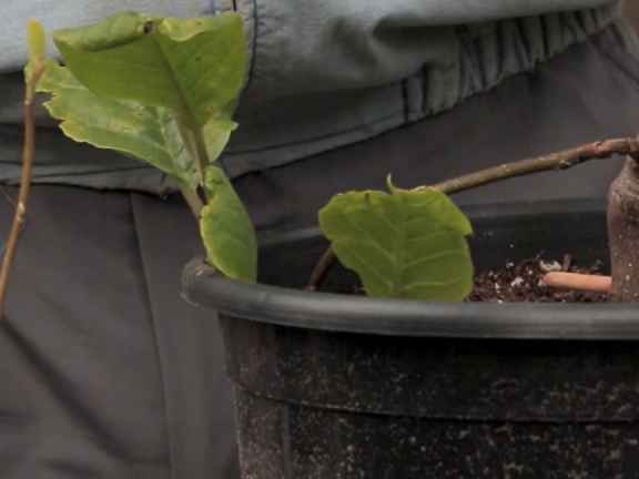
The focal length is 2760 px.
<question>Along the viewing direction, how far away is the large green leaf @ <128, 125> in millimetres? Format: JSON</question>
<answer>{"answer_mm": 830}</answer>
